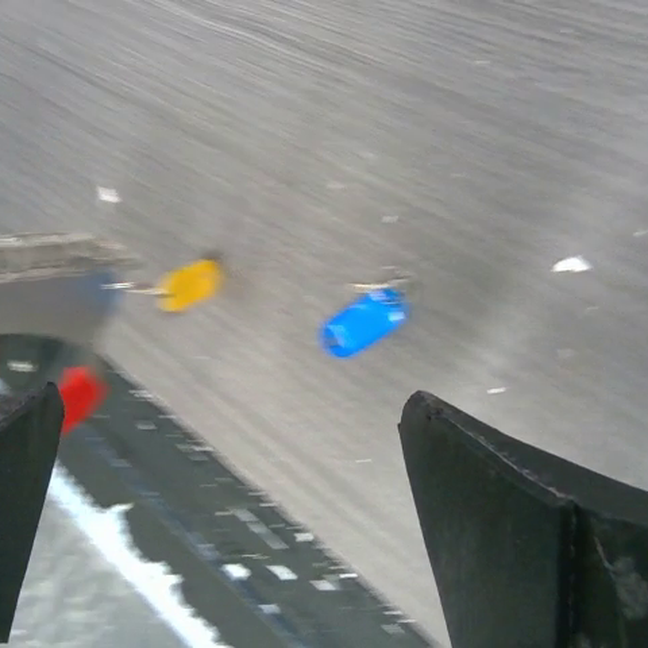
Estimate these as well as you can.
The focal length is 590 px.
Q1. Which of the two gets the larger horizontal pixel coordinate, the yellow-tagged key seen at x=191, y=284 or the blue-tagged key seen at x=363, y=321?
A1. The blue-tagged key.

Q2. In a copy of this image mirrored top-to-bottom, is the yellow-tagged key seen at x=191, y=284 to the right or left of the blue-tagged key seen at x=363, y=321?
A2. Left.

